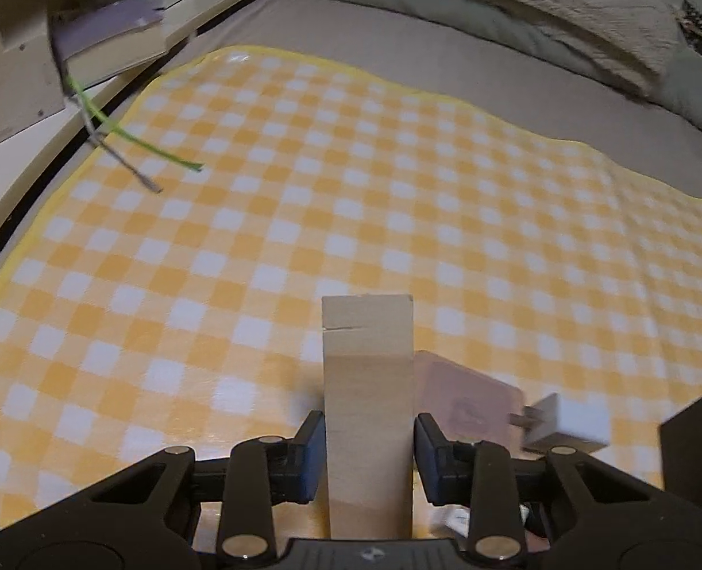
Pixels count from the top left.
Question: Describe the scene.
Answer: A black two-jaw gripper holds a pale rectangular block upright over a yellow and white checked covering. Behind the block are a flat pinkish item and a small white box-like object. Grey fabric lies along the far edge, and a green strand and a grey strand hang at the upper left.

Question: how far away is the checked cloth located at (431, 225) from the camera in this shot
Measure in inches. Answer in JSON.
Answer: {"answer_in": 12.7}

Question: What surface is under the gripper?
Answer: A yellow and white checked cloth

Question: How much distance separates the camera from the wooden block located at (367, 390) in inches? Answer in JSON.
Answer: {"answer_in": 5.1}

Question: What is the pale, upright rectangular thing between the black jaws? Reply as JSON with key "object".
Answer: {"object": "wooden block"}

